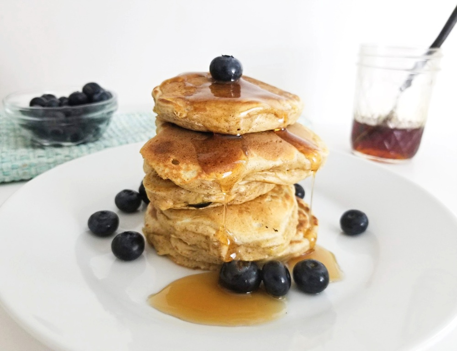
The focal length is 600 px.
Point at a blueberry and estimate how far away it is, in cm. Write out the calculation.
Pixel: (240, 276)
Endpoints: (219, 274), (261, 277)
Size in pixels = sqrt((261 - 219)^2 + (277 - 274)^2) = 42 px
Actual size: about 2.1 cm
Distance from the camera = focal length * actual size / size in pixels = 600 * 2.1 / 42 = 30.0 cm
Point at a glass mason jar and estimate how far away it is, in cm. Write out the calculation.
Pixel: (392, 100)
Endpoints: (377, 160), (405, 47)
Size in pixels = sqrt((405 - 377)^2 + (160 - 47)^2) = 116 px
Actual size: about 9.1 cm
Distance from the camera = focal length * actual size / size in pixels = 600 * 9.1 / 116 = 47.1 cm
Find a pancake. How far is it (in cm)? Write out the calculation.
Pixel: (232, 157)
Endpoints: (144, 159), (325, 156)
Size in pixels = sqrt((325 - 144)^2 + (159 - 156)^2) = 181 px
Actual size: about 9.3 cm
Distance from the camera = focal length * actual size / size in pixels = 600 * 9.3 / 181 = 30.8 cm
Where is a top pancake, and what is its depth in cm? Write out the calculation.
Pixel: (225, 105)
Endpoints: (152, 95), (300, 110)
Size in pixels = sqrt((300 - 152)^2 + (110 - 95)^2) = 149 px
Actual size: about 7.7 cm
Distance from the camera = focal length * actual size / size in pixels = 600 * 7.7 / 149 = 31.0 cm
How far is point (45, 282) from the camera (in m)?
0.28
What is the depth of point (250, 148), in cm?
30.8
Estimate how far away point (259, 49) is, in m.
0.57
